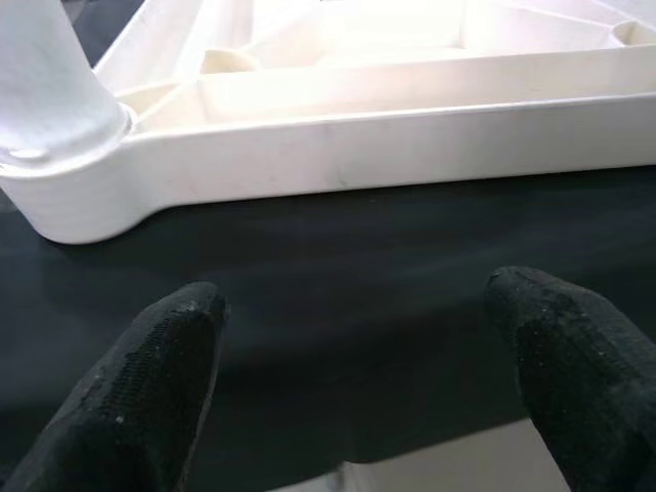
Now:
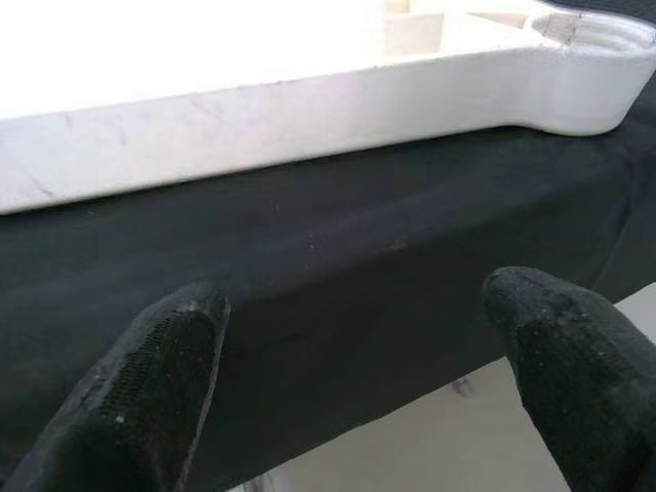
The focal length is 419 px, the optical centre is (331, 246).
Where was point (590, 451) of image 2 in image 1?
on the gripper
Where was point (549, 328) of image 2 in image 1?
on the gripper
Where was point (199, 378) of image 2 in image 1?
on the gripper
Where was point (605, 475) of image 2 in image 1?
on the gripper
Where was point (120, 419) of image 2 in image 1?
on the gripper
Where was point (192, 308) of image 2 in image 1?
on the gripper
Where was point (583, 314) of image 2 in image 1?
on the gripper
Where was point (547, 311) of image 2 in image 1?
on the gripper
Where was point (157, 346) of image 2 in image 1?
on the gripper
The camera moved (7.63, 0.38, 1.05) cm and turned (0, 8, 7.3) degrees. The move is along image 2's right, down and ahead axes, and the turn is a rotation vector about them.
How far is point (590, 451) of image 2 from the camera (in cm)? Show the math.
In image 1: it moves with the camera, so can't triangulate
Depth ~ 6.5 cm
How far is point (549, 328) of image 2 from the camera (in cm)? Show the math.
In image 1: it moves with the camera, so can't triangulate
Depth ~ 7.5 cm
